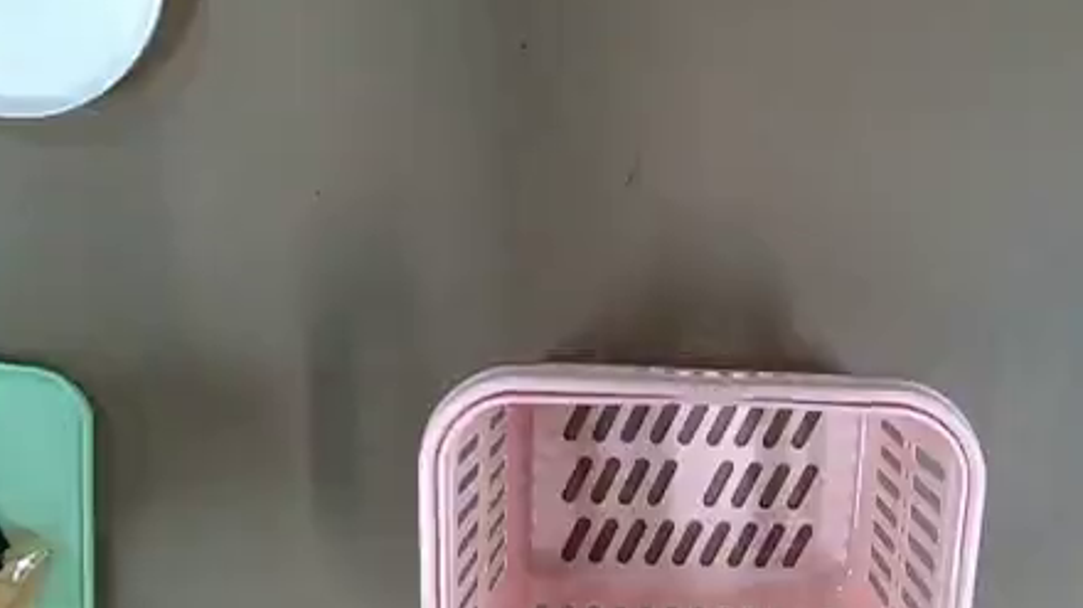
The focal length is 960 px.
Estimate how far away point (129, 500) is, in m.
0.62
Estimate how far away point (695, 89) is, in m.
0.57
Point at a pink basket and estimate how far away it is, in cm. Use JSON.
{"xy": [683, 562], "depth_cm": 62.9}
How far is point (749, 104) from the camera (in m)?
0.57
